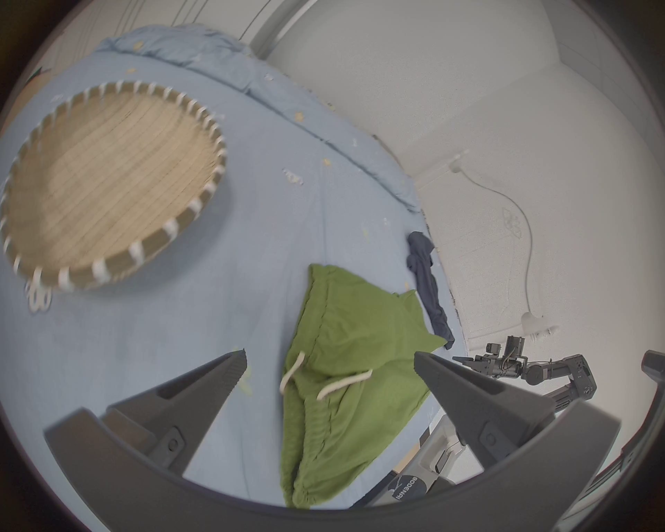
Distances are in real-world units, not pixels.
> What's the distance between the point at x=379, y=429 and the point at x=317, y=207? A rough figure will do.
Roughly 438 mm in a straight line.
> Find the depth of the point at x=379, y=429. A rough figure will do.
234 mm or so.
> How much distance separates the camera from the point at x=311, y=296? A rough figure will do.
About 250 mm from the camera.
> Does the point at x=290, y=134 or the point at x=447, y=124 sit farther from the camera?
The point at x=447, y=124 is more distant.
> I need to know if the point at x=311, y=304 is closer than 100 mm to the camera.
No
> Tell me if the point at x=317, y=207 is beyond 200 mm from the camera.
Yes
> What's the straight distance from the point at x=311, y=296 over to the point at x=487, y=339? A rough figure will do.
Estimated: 1204 mm.
